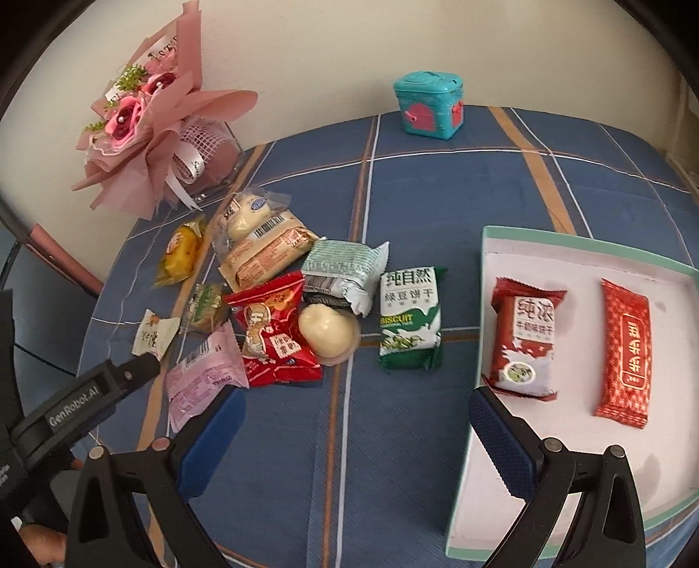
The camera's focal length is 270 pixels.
> please estimate depth for the red milk-biscuit pack seen at (527, 339)
14.5 centimeters
> please estimate depth for the teal toy box seen at (430, 105)
25.6 centimeters
> please estimate depth for pixel (541, 342)
14.0 centimeters
> please estimate depth for the green biscuit pack seen at (409, 319)
17.6 centimeters
> please estimate depth for the tray seen at (486, 480)
13.4 centimeters
